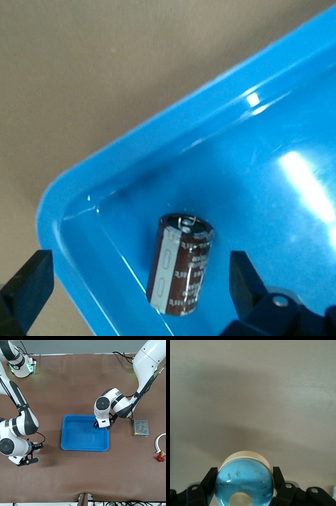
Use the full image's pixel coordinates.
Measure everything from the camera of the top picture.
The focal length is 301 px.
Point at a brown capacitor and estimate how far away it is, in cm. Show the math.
Pixel: (182, 264)
Endpoints: (169, 314), (189, 215)
Size in the image = sqrt((189 - 169)^2 + (314 - 215)^2) = 101 px
Physical size ≈ 5.2 cm
Depth = focal length * physical size / size in the image = 301 * 5.2 / 101 = 15.5 cm
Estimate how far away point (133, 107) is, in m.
0.17
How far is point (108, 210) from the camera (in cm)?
18.0
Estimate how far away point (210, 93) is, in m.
0.13
